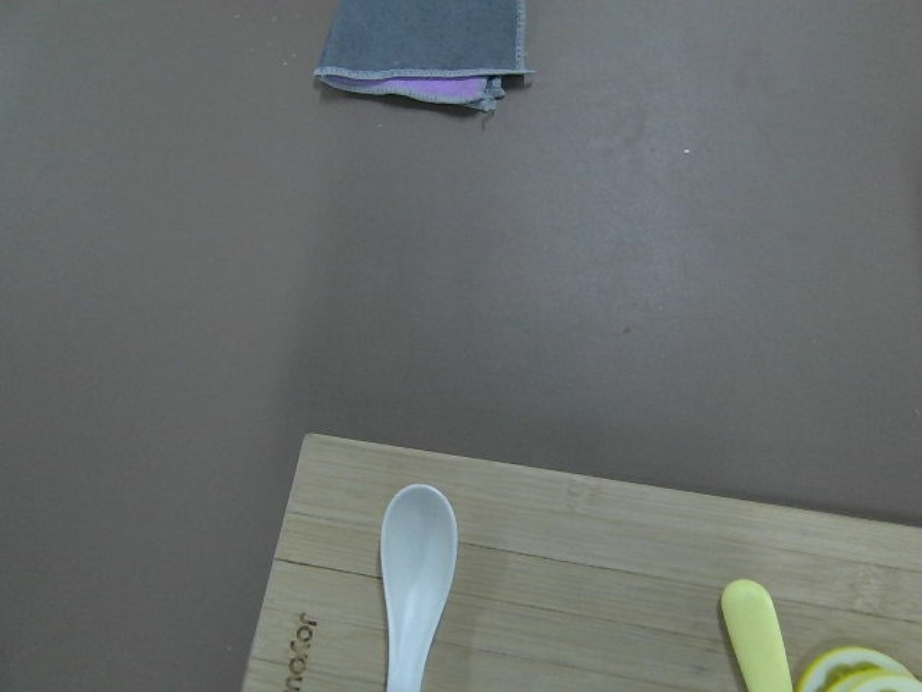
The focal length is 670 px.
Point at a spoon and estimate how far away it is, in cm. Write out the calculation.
Pixel: (418, 526)
Edges: (385, 588), (448, 588)
Span in pixels = 448 - 385 = 63 px
Physical span: about 2.9 cm
Depth = focal length * physical span / span in pixels = 670 * 2.9 / 63 = 30.8 cm
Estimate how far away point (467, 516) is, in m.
0.33
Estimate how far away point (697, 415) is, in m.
0.35
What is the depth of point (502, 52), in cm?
43.1
